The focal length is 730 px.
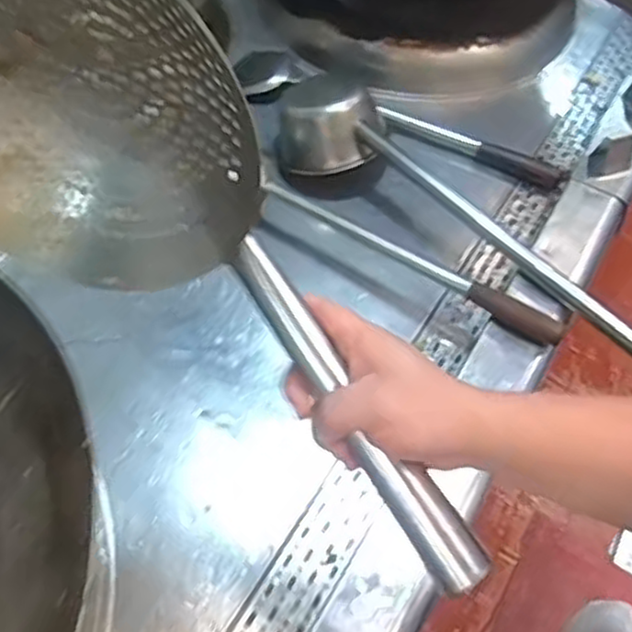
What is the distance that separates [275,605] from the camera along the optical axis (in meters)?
0.721

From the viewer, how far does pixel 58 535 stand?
533mm

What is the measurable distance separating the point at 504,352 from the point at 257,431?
274 millimetres

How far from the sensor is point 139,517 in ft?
2.451

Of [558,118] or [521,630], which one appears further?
[521,630]

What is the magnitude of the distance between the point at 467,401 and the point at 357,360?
0.068 metres

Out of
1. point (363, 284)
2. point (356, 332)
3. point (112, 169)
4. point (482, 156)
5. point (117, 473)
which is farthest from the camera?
point (482, 156)

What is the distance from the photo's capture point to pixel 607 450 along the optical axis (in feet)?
1.340

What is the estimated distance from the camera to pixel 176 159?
1.633ft

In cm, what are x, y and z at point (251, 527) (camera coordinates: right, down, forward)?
(-6.3, 20.1, 75.2)

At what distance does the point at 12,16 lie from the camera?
1.475 feet

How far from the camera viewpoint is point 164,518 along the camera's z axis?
0.750 meters

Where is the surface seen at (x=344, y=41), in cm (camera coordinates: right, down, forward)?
(4.4, -42.0, 107.6)

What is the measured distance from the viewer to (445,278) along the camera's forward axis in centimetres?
81.3

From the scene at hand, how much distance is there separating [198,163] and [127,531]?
16.18 inches

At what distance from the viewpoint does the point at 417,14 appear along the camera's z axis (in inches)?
40.30

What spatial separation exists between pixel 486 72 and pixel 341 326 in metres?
0.751

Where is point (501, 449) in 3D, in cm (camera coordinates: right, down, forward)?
(10.3, 7.2, 42.2)

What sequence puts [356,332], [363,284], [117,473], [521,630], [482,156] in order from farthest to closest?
[521,630] > [482,156] > [363,284] > [117,473] > [356,332]

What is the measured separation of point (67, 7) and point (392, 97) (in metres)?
0.676

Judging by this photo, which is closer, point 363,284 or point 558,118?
point 363,284

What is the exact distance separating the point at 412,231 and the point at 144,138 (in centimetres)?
52.2

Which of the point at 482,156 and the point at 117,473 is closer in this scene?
the point at 117,473
